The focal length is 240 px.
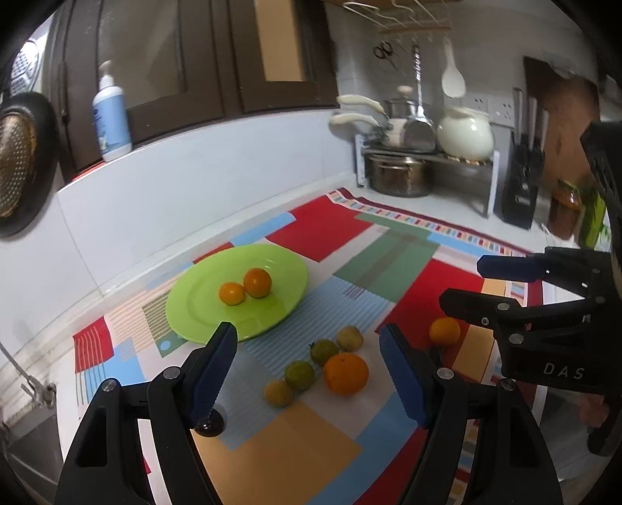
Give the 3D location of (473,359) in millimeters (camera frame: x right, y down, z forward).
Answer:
(179, 104, 198)

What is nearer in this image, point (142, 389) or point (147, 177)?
point (142, 389)

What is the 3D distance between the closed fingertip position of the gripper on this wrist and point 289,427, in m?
0.122

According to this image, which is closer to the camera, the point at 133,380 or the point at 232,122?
the point at 133,380

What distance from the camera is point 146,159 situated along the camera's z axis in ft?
0.982

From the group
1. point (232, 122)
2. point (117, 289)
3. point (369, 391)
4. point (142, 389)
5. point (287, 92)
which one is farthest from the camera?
point (287, 92)

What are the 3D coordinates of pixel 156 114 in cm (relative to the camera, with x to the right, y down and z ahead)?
(-29.2, -28.7, 32.1)

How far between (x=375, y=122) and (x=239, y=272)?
511 millimetres

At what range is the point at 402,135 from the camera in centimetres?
51.8

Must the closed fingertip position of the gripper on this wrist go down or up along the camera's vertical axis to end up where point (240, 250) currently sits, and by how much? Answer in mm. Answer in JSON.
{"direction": "up", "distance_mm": 59}

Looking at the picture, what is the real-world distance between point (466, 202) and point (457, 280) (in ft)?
1.251

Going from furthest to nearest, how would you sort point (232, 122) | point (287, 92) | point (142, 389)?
1. point (287, 92)
2. point (232, 122)
3. point (142, 389)

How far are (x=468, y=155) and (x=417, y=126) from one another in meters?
0.148

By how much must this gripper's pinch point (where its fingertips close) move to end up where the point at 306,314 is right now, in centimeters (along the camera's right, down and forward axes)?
(-0.2, 2.9, 16.4)

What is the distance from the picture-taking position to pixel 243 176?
0.449 m

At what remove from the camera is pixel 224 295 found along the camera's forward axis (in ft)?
0.998

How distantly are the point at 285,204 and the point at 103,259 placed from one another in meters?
0.399

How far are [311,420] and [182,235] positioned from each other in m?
0.375

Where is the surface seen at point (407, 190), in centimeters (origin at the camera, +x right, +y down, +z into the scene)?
(26.8, -19.7, 58.3)

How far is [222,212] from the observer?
0.445 m

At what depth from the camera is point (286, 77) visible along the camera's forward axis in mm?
487

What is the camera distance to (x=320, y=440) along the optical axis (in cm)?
16.4

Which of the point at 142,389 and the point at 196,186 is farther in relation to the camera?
the point at 196,186

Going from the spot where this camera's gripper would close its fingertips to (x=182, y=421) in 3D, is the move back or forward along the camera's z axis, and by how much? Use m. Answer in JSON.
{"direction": "back", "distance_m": 0.080}

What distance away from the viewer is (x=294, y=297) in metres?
0.300

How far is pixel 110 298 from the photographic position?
309 mm

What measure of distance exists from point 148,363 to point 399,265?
389 mm
